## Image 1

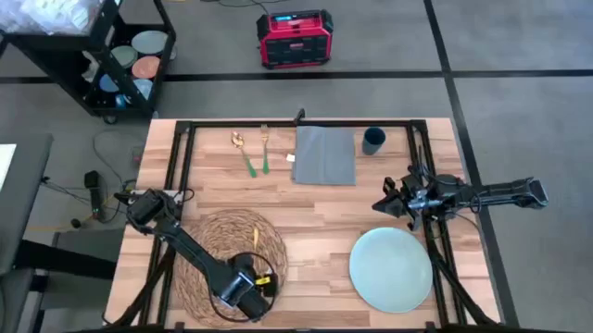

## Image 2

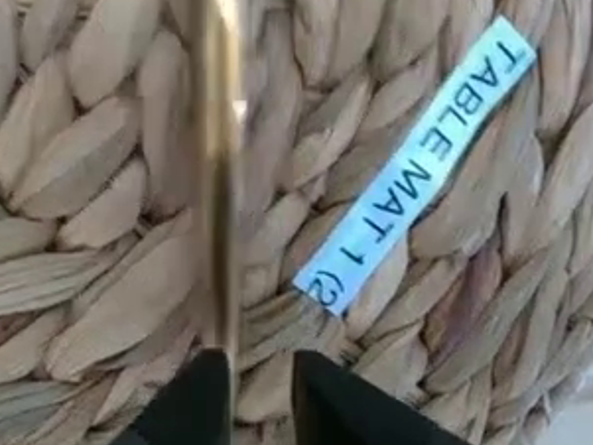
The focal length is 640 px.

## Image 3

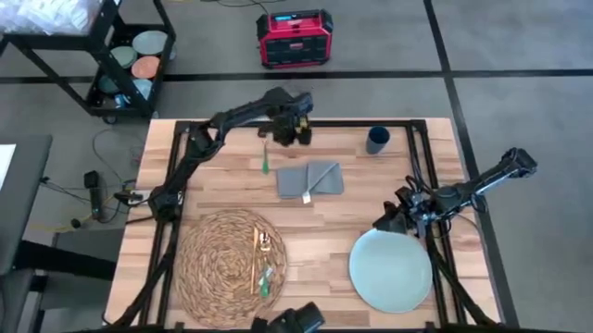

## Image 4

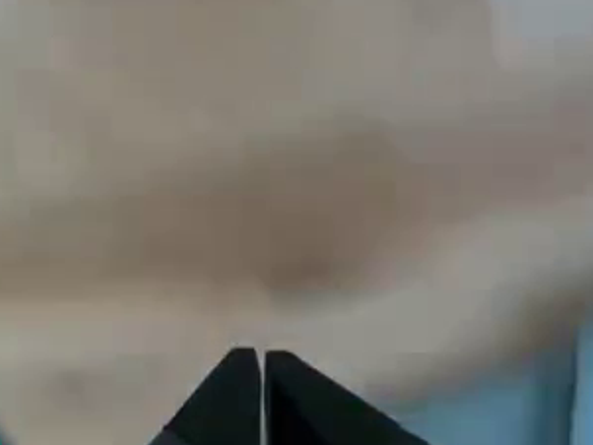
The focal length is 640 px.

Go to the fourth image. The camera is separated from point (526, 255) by 18.4 cm.
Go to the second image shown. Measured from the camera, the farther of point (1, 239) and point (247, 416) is point (247, 416).
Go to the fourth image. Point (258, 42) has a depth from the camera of 14.6 cm.
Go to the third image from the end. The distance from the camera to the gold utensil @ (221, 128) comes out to 12.3 cm.
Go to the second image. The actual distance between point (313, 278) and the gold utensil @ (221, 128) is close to 3.8 cm.
